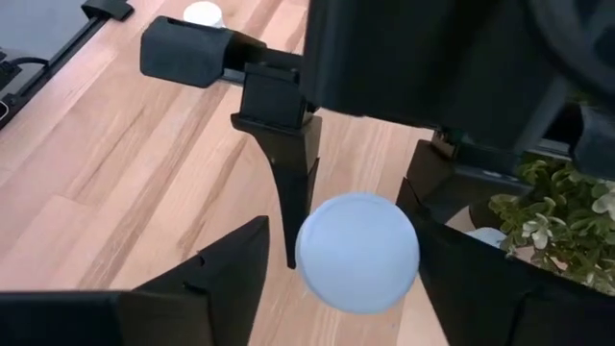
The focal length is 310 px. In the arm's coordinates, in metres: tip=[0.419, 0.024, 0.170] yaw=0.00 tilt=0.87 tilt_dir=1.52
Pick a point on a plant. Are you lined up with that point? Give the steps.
Plant: pixel (558, 220)
Where the gripper would land if lowered straight down: (339, 228)
Offset right in the picture ~ 0.118 m
Offset up in the picture ~ 0.019 m
Picture right, in the arm's axes = (cos(yaw), sin(yaw)) = (cos(0.00), sin(0.00)) = (1.000, 0.000)
Picture up, in the arm's axes = (-sin(yaw), cos(yaw)) = (0.000, 1.000)
Move = offset right * picture right + offset up * picture up = 0.118 * (1.000, 0.000) + 0.019 * (0.000, 1.000) = (0.118, 0.019) m
Goal = tip + move = (0.419, 0.024) + (0.118, 0.019) = (0.537, 0.043) m
Length of the move = sqrt(0.118**2 + 0.019**2) = 0.120 m
Lined up (within 0.02 m)? 0.120 >= 0.02, so no
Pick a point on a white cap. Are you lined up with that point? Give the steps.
White cap: pixel (357, 243)
Where the gripper would land if lowered straight down: (339, 228)
Offset right in the picture ~ 0.004 m
Offset up in the picture ~ -0.009 m
Picture right, in the arm's axes = (cos(yaw), sin(yaw)) = (cos(0.00), sin(0.00)) = (1.000, 0.000)
Picture up, in the arm's axes = (-sin(yaw), cos(yaw)) = (0.000, 1.000)
Move = offset right * picture right + offset up * picture up = 0.004 * (1.000, 0.000) + (-0.009) * (0.000, 1.000) = (0.004, -0.009) m
Goal = tip + move = (0.419, 0.024) + (0.004, -0.009) = (0.423, 0.015) m
Length of the move = sqrt(0.004**2 + (-0.009)**2) = 0.010 m
Lined up (within 0.02 m)? 0.010 < 0.02, so yes
